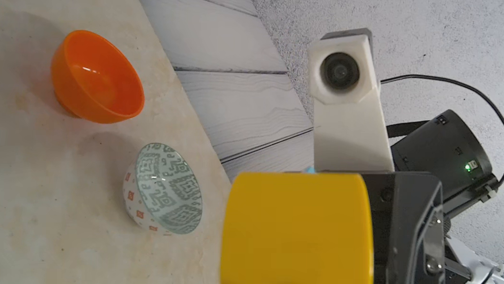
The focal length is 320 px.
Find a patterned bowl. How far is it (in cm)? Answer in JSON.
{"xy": [165, 190], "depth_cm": 44.7}
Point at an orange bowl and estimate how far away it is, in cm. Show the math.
Location: (97, 77)
Edges: (67, 111), (123, 54)
Size in the image = sqrt((123 - 67)^2 + (111 - 54)^2) = 80 px
Physical size: about 10.1 cm
Distance = focal length * physical size / size in the image = 320 * 10.1 / 80 = 40.4 cm
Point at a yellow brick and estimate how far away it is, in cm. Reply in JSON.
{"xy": [294, 272], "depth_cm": 6.9}
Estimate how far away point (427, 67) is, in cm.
62.8
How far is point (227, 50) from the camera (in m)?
0.688
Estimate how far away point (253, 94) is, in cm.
69.6
